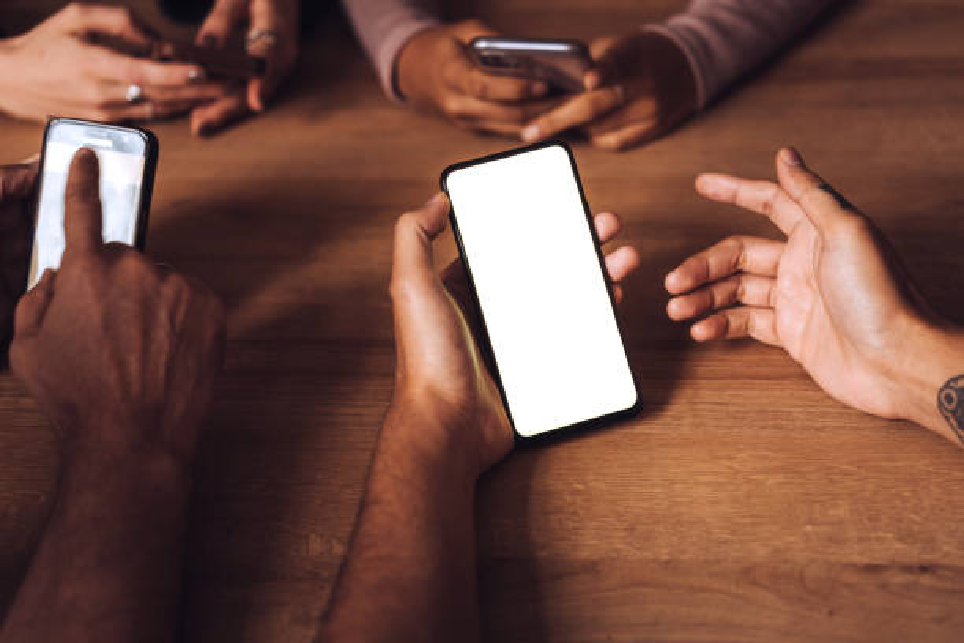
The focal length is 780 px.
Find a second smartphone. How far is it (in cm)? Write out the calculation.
Pixel: (115, 185)
Edges: (27, 289), (136, 128)
Apparent size = sqrt((136 - 27)**2 + (289 - 128)**2) = 194 px
Real size ~ 10.5 cm
Distance from the camera = focal length * real size / apparent size = 780 * 10.5 / 194 = 42.2 cm
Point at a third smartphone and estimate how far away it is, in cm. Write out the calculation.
Pixel: (542, 290)
Edges: (501, 155), (580, 426)
Apparent size = sqrt((580 - 501)**2 + (426 - 155)**2) = 282 px
Real size ~ 14.7 cm
Distance from the camera = focal length * real size / apparent size = 780 * 14.7 / 282 = 40.7 cm
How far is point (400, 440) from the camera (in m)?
0.376
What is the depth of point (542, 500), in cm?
38.2
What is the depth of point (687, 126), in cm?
52.2
